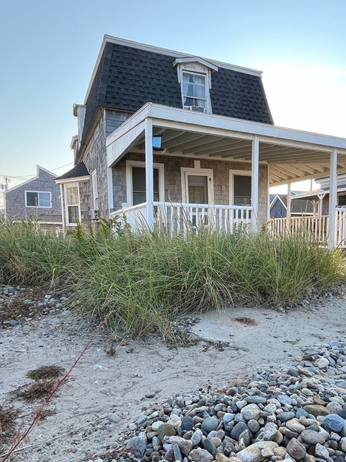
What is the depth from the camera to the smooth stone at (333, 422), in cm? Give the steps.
Edges: (323, 418), (343, 427)
Real size across the view ≈ 9.6 cm
Size in the image = √((343 - 323)² + (427 - 418)²) = 22 px
Focal length ≈ 310 px
Distance from the camera = focal length · real size / size in the image = 310 · 9.6 / 22 = 135.3 cm
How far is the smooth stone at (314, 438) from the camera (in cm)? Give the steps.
Edges: (300, 435), (325, 441)
Real size across the view ≈ 10.4 cm
Size in the image = √((325 - 300)² + (441 - 435)²) = 26 px
Distance from the camera = focal length · real size / size in the image = 310 · 10.4 / 26 = 124.0 cm
